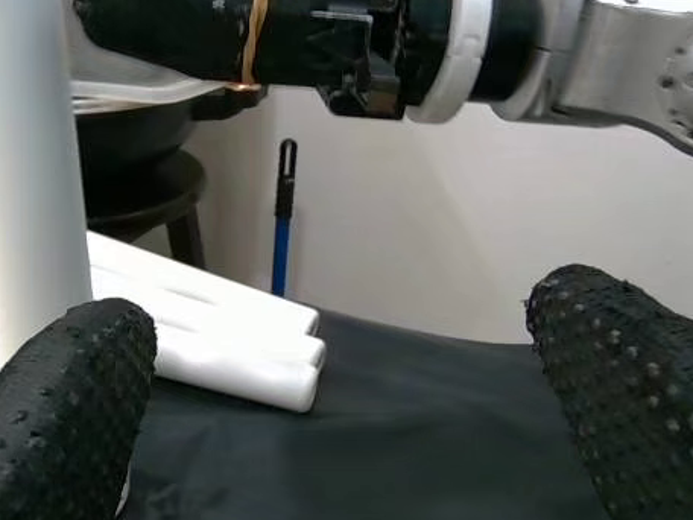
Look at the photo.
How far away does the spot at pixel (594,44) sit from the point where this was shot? Close to 21.2 centimeters.
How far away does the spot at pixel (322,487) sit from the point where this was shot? Close to 30.1 centimeters.
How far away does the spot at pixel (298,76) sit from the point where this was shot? Close to 19.8 centimeters.
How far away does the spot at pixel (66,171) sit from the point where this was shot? Close to 20.2 centimeters.
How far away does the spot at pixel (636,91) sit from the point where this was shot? Close to 21.6 centimeters.
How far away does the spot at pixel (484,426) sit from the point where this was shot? Close to 36.4 centimeters.
